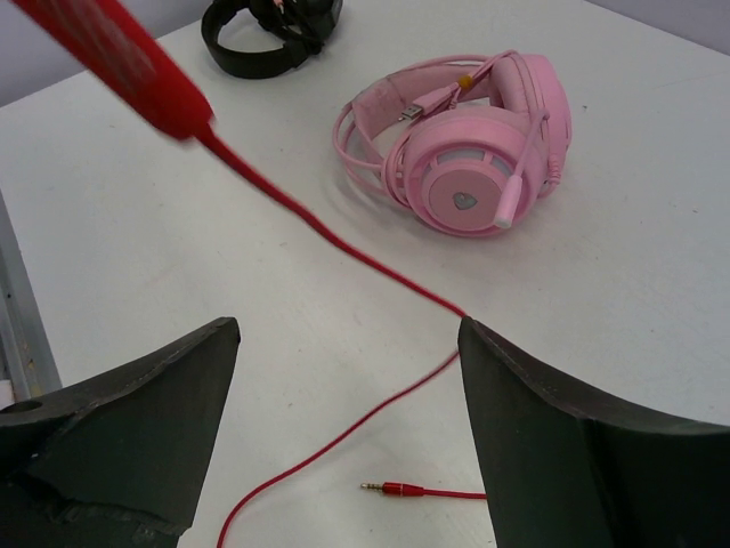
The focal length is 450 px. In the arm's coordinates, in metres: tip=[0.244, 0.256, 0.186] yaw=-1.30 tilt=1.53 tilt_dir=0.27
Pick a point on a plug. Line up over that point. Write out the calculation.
Plug: pixel (394, 489)
Going straight down, the gripper lands at: (382, 465)
Offset right in the picture ≈ 0.007 m
Offset up in the picture ≈ -0.015 m
Picture right, in the arm's axes = (cos(yaw), sin(yaw)) = (cos(-1.30), sin(-1.30)) = (0.267, -0.964)
Picture up, in the arm's axes = (-sin(yaw), cos(yaw)) = (0.964, 0.267)
Move = offset right × picture right + offset up × picture up = 0.007 × (0.267, -0.964) + (-0.015) × (0.964, 0.267) = (-0.013, -0.011) m
New position = tip + move = (0.244, 0.256) + (-0.013, -0.011) = (0.231, 0.245) m
Length of the move = √((-0.013)² + (-0.011)²) = 0.017 m
Lined up before the move (within 0.02 m)? 0.017 < 0.02, so yes
